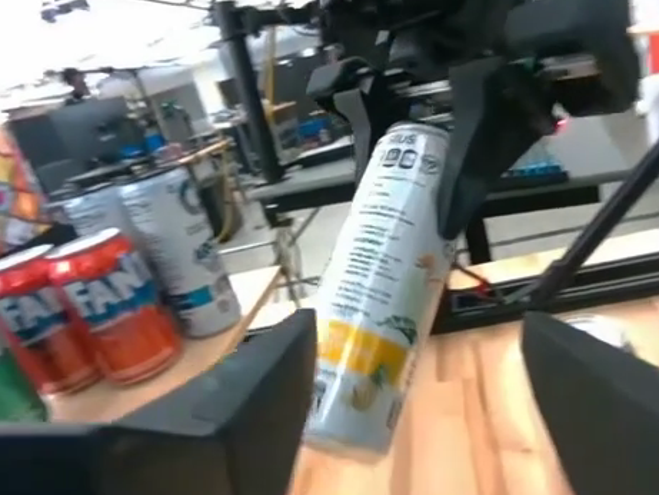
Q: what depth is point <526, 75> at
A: 0.189 m.
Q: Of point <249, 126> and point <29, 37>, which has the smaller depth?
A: Point <249, 126>.
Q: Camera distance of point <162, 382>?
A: 0.397 m.
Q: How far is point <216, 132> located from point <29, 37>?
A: 1.979 m.
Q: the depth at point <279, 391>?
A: 0.078 m.
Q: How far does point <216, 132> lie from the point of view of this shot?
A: 5.271 m.
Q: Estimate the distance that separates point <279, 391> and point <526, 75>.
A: 0.174 m.
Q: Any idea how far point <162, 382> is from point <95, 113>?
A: 3.984 m.
